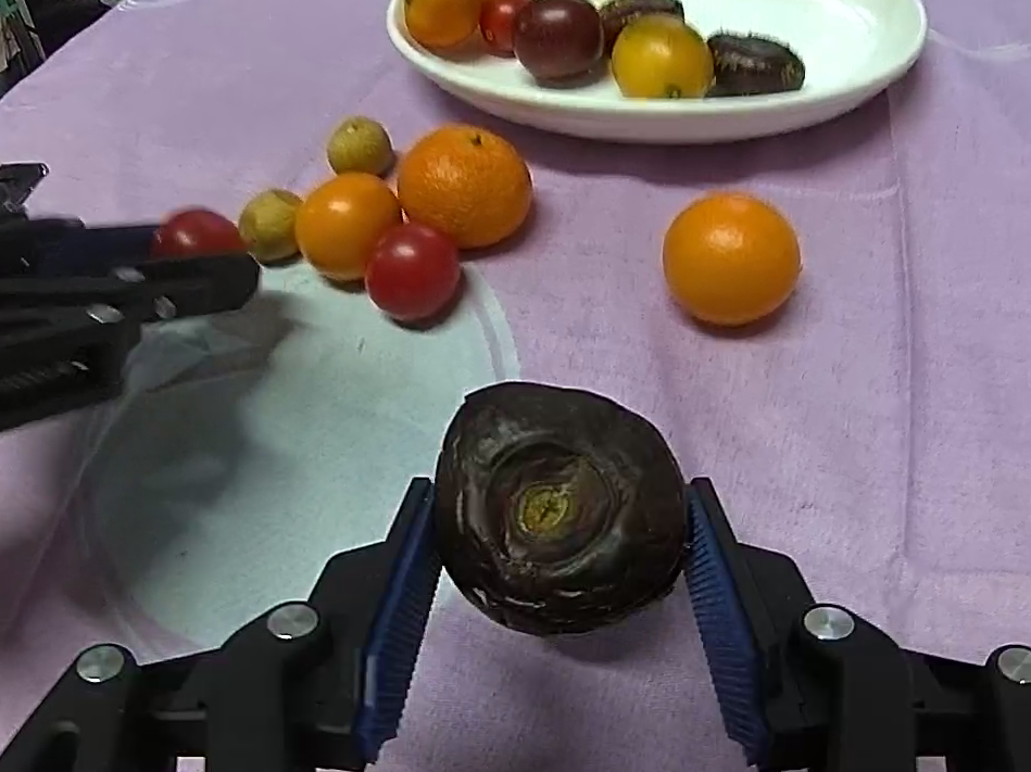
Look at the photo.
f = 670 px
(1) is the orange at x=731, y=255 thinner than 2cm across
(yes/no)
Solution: no
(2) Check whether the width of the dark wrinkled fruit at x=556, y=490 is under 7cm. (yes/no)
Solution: yes
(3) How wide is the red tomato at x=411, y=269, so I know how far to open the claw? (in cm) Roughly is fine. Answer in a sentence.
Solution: The width across the red tomato at x=411, y=269 works out to 3cm.
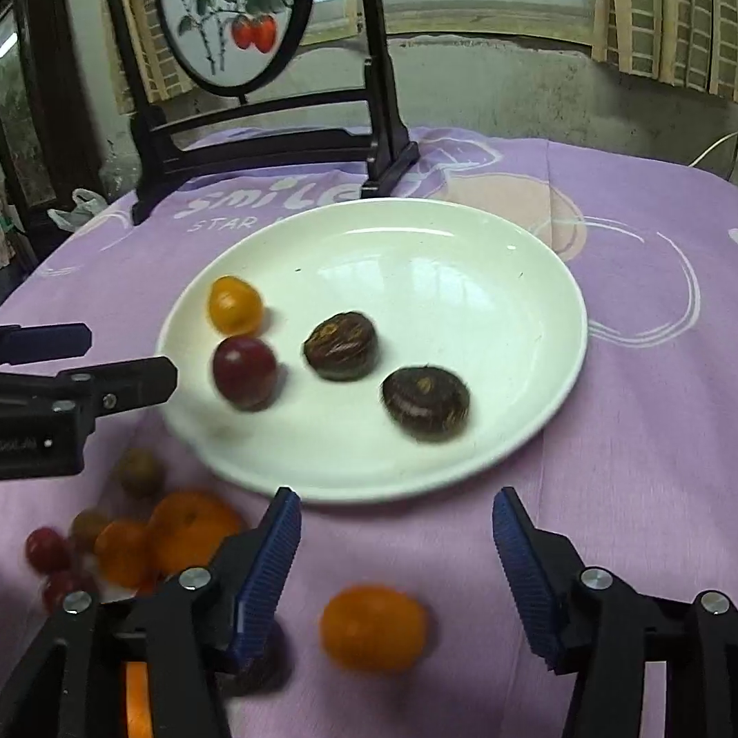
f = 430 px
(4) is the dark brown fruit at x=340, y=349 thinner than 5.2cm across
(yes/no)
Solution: yes
